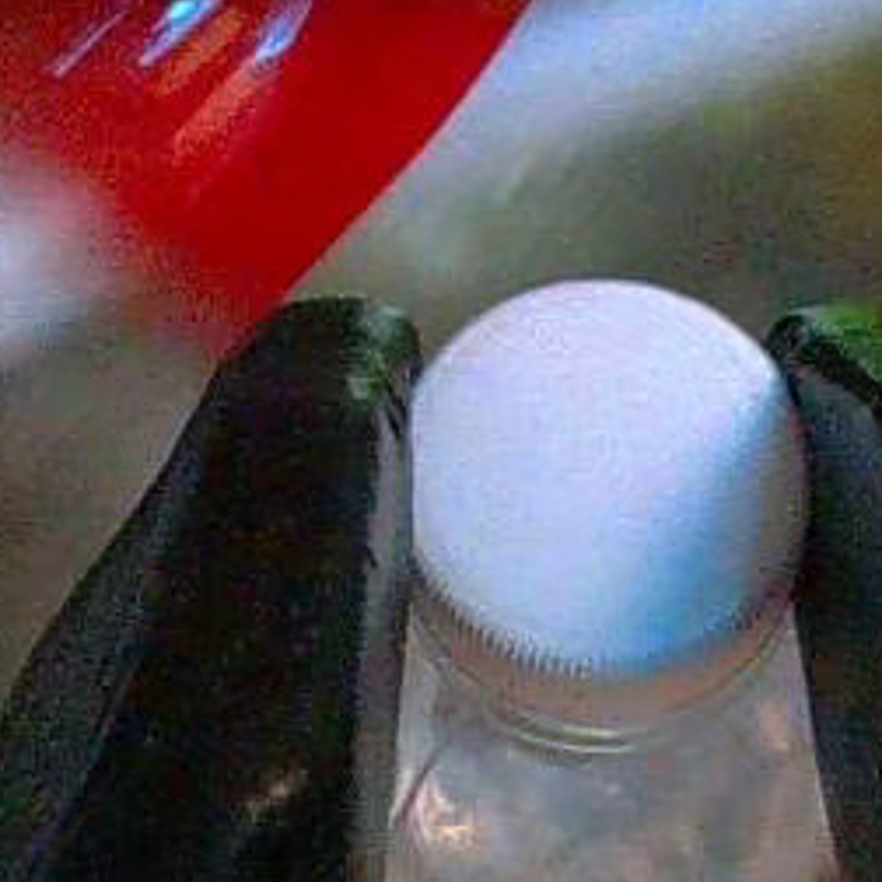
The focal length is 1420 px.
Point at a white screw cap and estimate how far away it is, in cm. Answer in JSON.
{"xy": [610, 481], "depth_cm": 8.8}
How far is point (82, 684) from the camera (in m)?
0.064
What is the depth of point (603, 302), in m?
0.095
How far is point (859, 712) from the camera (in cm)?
7.8
